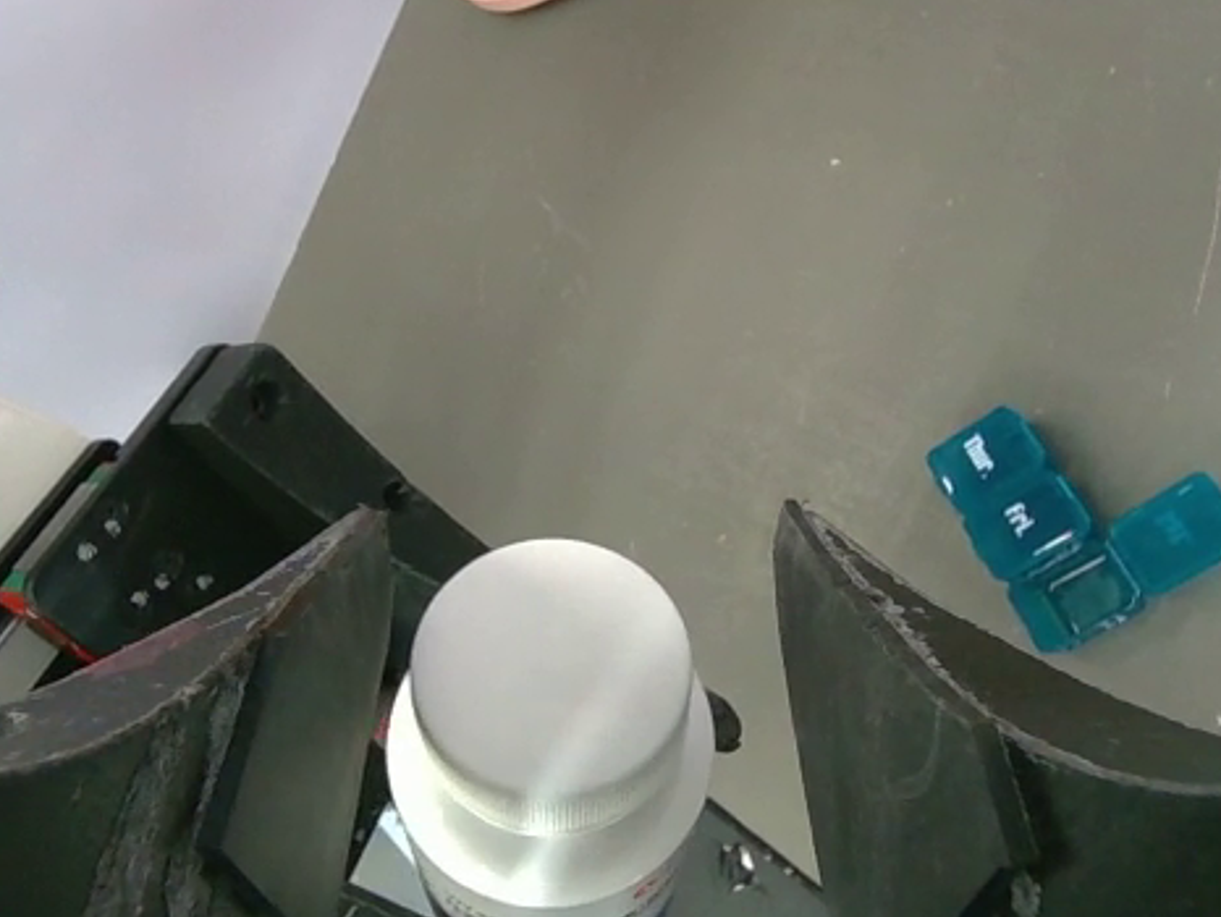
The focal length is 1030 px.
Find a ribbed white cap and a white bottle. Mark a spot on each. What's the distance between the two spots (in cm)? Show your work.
Ribbed white cap: pixel (548, 651), depth ≈ 14.0 cm
White bottle: pixel (548, 724), depth ≈ 13.5 cm
Offset across the image ≈ 0.9 cm
Depth offset = 14.0 − 13.5 = 0.5 cm
Distance = √(offset across the image² + depth offset²) = √(0.9² + 0.5²) = 1.0 cm
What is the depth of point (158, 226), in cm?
73.2
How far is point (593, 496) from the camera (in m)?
0.531
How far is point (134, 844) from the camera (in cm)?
6.5
